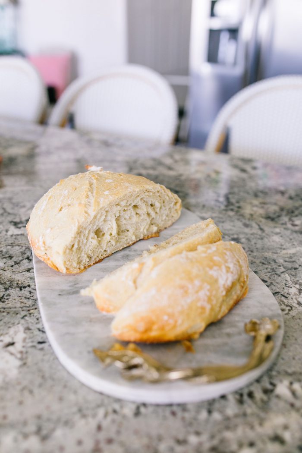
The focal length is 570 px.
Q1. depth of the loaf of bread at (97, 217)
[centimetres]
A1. 62.1 centimetres

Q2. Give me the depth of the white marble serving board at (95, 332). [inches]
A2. 21.4 inches

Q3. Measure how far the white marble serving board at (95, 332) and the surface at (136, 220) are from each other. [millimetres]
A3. 168 millimetres

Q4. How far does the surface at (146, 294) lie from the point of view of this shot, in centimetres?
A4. 52.6 centimetres

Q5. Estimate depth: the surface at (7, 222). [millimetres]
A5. 733 millimetres

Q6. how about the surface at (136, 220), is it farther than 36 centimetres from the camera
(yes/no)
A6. yes

